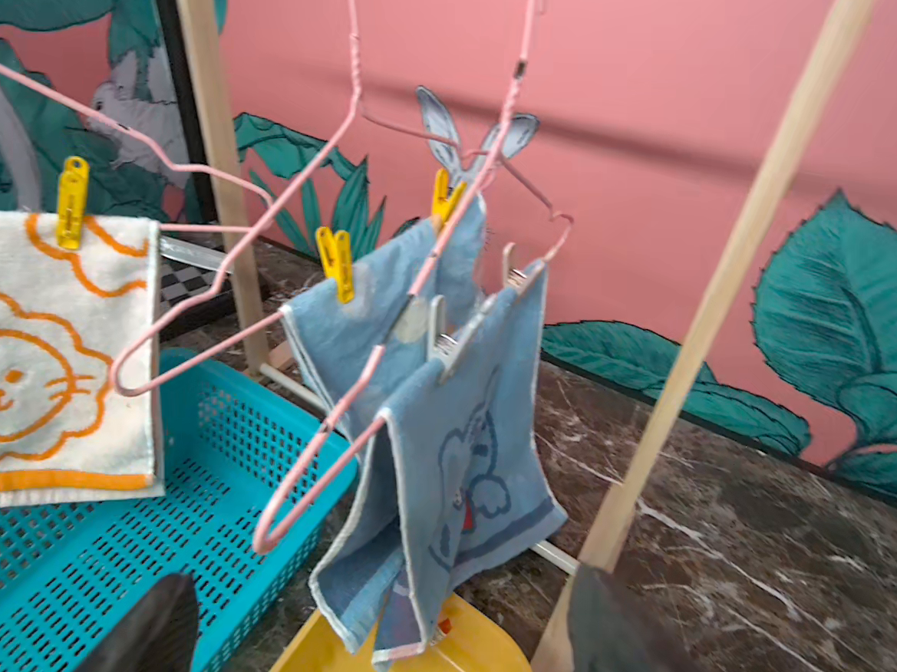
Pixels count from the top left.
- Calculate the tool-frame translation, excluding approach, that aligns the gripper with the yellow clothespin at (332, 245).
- Move the gripper 34 mm to the left and 48 mm down.
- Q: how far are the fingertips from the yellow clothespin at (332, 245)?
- That's about 303 mm.
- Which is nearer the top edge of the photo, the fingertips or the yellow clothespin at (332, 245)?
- The yellow clothespin at (332, 245) is closer to the top edge than the fingertips.
